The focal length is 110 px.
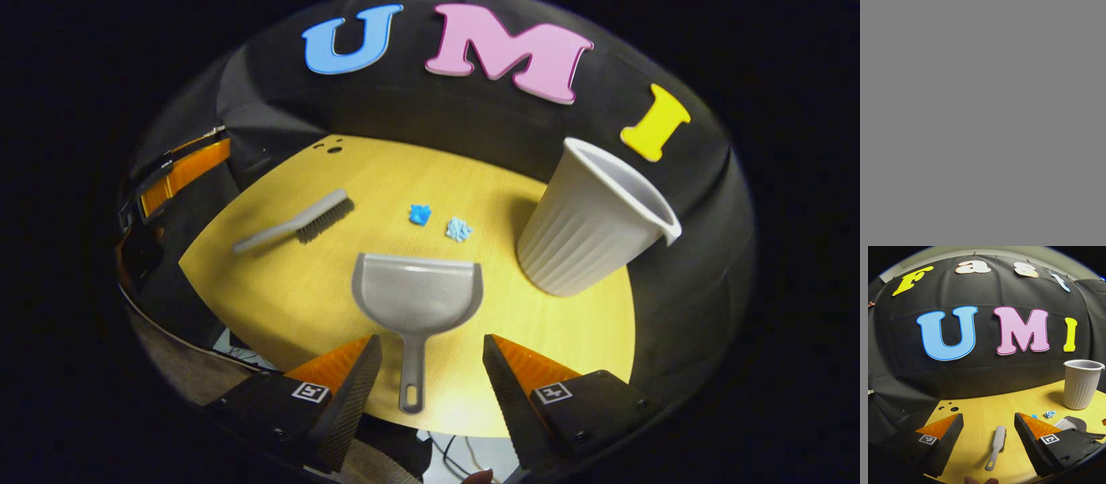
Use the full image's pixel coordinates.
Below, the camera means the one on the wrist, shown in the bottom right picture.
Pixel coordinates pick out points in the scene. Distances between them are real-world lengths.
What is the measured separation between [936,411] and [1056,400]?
2.552ft

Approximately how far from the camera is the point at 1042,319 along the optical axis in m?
0.63

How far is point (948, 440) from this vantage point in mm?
78

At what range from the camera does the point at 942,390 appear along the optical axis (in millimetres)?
641

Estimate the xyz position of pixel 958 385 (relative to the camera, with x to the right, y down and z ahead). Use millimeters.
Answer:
(-185, 144, 646)

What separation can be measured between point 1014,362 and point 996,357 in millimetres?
123

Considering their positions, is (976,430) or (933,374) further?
(933,374)

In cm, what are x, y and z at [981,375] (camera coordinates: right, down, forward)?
(-3.4, 7.3, 65.1)

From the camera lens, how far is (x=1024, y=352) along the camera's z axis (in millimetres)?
664

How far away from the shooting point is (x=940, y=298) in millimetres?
506

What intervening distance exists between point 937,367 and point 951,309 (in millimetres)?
418

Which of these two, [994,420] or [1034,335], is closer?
[994,420]

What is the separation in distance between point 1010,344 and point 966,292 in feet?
1.61

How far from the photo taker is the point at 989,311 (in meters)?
0.57

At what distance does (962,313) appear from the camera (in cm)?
55.0

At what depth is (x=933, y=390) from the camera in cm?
63.0

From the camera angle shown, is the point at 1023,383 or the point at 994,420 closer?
the point at 994,420
